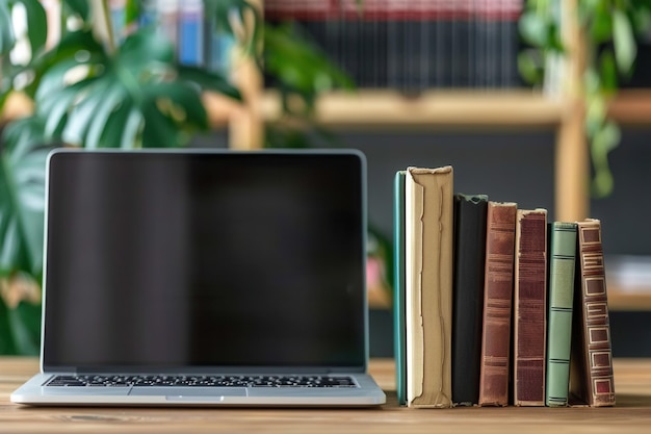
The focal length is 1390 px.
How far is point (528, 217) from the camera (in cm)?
126.9
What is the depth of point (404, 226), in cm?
126.9
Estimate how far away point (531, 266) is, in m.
1.271
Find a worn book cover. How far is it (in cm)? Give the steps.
Pixel: (427, 286)
Opposite edges: (427, 170), (430, 405)
Size in pixels = √((430 - 427)² + (405 - 170)²) = 235 px
True size ≈ 21.3 cm
Depth = focal length × true size / size in pixels = 1390 × 21.3 / 235 = 126.0 cm
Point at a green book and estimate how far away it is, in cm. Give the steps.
Pixel: (399, 287)
Opposite edges: (399, 171), (399, 404)
Size in pixels = 404 - 171 = 233 px
True size ≈ 21.3 cm
Depth = focal length × true size / size in pixels = 1390 × 21.3 / 233 = 127.1 cm
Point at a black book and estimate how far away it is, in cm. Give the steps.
Pixel: (467, 296)
Opposite edges: (465, 404), (471, 196)
Size in pixels = √((471 - 465)² + (404 - 196)²) = 208 px
True size ≈ 19.0 cm
Depth = focal length × true size / size in pixels = 1390 × 19.0 / 208 = 127.0 cm
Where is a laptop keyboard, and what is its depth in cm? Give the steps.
Pixel: (194, 381)
Opposite edges: (48, 381), (354, 381)
Size in pixels = 354 - 48 = 306 px
True size ≈ 28.9 cm
Depth = focal length × true size / size in pixels = 1390 × 28.9 / 306 = 131.3 cm
